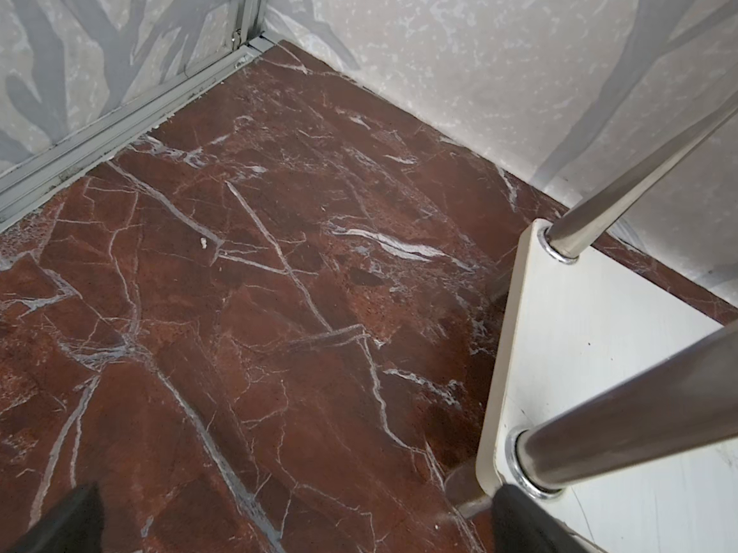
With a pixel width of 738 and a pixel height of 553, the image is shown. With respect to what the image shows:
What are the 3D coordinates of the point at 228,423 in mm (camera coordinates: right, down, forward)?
(-79, 76, 232)

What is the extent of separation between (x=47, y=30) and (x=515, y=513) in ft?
1.295

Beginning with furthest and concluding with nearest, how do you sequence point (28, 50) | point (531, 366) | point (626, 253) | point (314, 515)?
point (626, 253) → point (28, 50) → point (531, 366) → point (314, 515)

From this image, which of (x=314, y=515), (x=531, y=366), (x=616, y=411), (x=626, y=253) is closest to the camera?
(x=616, y=411)

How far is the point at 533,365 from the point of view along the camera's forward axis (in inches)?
10.00

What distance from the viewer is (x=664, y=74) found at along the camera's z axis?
1.445ft

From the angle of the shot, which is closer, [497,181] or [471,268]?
[471,268]

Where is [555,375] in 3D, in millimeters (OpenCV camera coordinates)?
(99, 50, 257)

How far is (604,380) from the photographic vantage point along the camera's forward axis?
0.888 ft

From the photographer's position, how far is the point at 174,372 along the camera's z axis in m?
0.233

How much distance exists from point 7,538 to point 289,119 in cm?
35.3

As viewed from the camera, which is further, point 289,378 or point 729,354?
point 289,378

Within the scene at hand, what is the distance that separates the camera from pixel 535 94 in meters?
0.481

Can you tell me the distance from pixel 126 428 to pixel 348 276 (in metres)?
0.176

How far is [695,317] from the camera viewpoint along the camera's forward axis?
34.4cm

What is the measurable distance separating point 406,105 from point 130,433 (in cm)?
44.5

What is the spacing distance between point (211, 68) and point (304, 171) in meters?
0.179

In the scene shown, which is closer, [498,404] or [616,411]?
[616,411]

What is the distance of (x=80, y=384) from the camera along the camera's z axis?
8.21 inches

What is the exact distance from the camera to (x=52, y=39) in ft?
0.956

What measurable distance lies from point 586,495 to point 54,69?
0.438 metres

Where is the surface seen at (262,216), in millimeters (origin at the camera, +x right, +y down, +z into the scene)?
(-84, -44, 323)

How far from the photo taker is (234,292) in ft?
0.912
